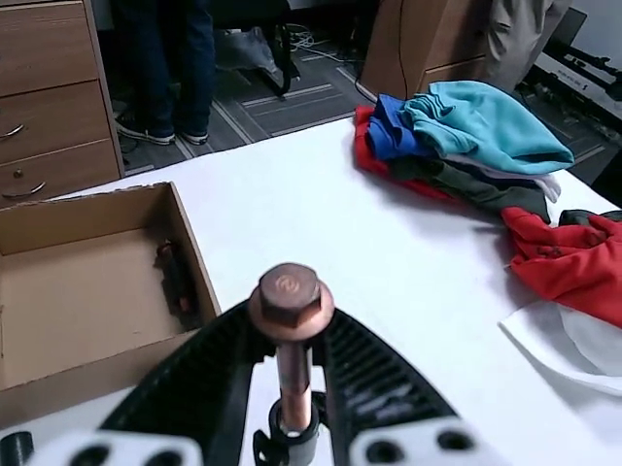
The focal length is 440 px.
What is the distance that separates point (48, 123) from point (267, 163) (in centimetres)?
86.9

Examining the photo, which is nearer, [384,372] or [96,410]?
[384,372]

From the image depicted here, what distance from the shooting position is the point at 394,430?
79mm

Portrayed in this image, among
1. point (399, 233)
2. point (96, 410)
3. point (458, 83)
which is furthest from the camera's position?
point (458, 83)

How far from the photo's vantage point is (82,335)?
1.097ft

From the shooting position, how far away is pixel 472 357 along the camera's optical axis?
0.369 metres

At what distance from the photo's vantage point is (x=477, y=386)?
1.155 ft

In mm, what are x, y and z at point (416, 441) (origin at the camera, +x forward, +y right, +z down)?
(76, 18, 36)

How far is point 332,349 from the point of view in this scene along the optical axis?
0.347ft

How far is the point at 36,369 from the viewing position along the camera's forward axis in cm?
31.3

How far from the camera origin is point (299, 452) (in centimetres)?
15.7

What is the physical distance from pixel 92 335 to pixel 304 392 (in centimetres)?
26.2

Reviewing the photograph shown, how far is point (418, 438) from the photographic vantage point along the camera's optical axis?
0.076 m

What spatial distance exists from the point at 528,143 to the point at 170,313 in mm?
408

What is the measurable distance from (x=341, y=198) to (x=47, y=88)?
905 millimetres

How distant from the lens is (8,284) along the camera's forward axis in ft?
1.160

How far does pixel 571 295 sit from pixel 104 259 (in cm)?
40.3

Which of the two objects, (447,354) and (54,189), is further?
(54,189)

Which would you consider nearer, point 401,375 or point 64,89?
point 401,375

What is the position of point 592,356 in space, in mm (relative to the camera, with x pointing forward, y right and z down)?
(368, 236, 104)

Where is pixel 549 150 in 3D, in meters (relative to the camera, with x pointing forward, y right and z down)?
(0.476, 0.258, -0.088)

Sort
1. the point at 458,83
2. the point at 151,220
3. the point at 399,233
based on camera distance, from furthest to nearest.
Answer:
the point at 458,83, the point at 399,233, the point at 151,220

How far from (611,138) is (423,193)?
2150mm
